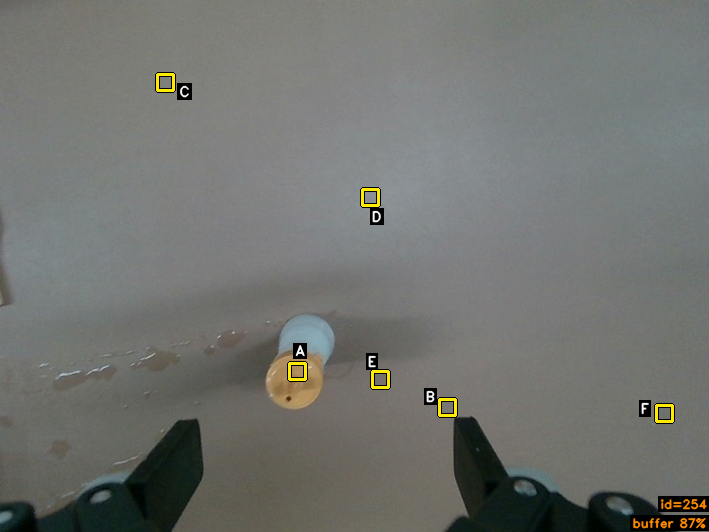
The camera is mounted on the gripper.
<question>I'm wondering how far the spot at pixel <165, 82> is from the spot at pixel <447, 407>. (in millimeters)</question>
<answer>Around 556 millimeters, point to point.</answer>
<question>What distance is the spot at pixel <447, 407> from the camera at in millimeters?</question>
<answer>Roughly 578 millimeters.</answer>
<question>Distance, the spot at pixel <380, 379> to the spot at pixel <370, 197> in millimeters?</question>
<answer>~240 millimeters</answer>
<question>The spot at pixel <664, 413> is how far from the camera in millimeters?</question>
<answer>590 millimeters.</answer>
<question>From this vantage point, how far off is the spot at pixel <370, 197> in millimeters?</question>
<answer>It's about 552 millimeters away.</answer>
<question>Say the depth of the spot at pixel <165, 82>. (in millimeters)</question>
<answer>Approximately 531 millimeters.</answer>
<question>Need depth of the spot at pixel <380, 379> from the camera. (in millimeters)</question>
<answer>Its depth is about 572 millimeters.</answer>
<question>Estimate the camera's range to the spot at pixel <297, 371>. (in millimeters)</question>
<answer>Maybe 410 millimeters.</answer>
